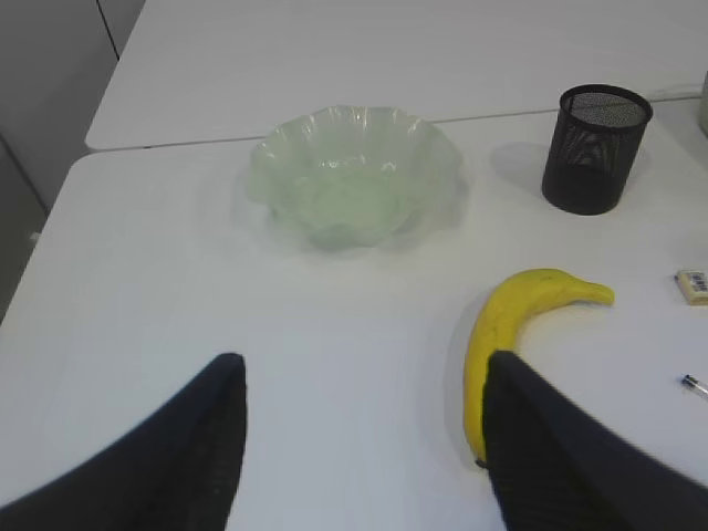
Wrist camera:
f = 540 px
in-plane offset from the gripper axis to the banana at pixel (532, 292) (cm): right by 14.3, down by 12.3
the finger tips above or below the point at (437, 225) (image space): below
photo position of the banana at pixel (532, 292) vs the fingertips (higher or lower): higher
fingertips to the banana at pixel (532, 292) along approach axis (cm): 30.6
